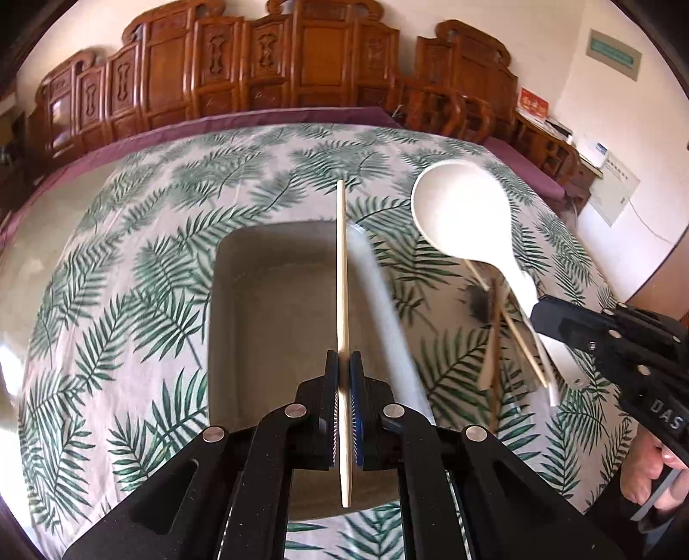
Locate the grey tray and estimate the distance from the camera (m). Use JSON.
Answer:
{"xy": [276, 302], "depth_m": 0.222}

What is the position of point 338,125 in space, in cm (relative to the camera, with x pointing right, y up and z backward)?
(-1.2, 37.7, -51.1)

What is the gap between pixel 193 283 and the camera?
0.225 m

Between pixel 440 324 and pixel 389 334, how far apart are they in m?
0.079

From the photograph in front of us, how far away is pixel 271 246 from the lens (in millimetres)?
219

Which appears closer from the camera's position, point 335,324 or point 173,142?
point 335,324

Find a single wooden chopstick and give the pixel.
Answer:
(342,267)

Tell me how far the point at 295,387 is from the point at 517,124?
172.5cm

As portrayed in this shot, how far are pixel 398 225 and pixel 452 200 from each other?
0.604ft

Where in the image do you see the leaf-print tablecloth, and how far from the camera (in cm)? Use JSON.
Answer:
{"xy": [129, 259], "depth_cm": 23.1}

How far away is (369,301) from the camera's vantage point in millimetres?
219

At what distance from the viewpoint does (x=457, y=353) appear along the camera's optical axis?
0.217 meters

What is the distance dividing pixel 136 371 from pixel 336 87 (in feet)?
4.026

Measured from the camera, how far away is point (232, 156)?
0.382 metres

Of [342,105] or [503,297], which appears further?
[342,105]

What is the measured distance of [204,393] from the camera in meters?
0.169

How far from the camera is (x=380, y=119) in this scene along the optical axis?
899 millimetres

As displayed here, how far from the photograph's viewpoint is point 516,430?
0.175 meters

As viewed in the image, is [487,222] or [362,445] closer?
[362,445]

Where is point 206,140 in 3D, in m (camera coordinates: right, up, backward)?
(-0.284, 0.313, -0.424)
